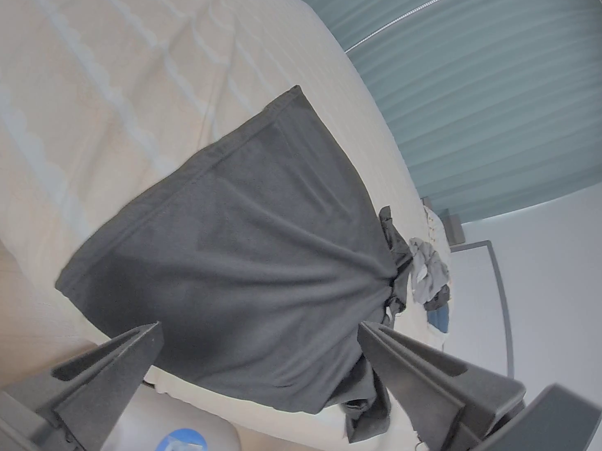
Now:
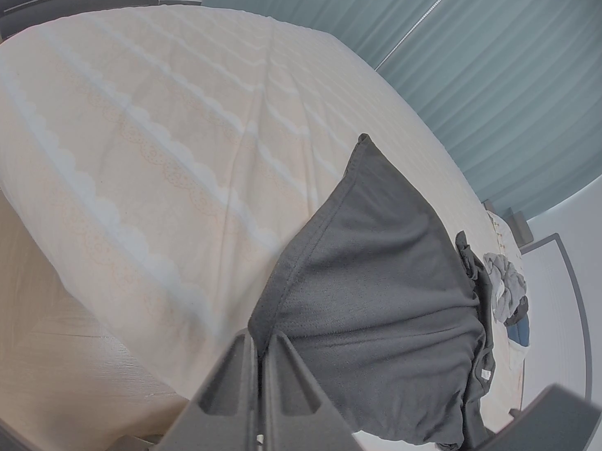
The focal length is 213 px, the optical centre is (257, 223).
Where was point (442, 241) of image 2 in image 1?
[363, 208]
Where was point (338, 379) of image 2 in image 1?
[199, 300]
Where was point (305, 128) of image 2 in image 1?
[227, 59]
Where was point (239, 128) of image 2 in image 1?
[152, 43]
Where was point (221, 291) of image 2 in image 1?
[79, 174]
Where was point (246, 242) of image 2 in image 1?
[119, 136]
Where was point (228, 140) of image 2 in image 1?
[135, 50]
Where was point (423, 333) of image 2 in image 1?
[321, 282]
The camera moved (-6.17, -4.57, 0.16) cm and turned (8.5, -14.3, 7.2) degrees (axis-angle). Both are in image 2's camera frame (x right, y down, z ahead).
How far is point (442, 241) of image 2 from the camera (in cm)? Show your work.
Match in image 1: (363, 208)
Lens distortion: too large to triangulate
Depth: about 30.0 cm
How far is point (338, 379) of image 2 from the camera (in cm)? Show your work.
Match in image 1: (199, 300)
Lens distortion: too large to triangulate
Depth: about 14.0 cm
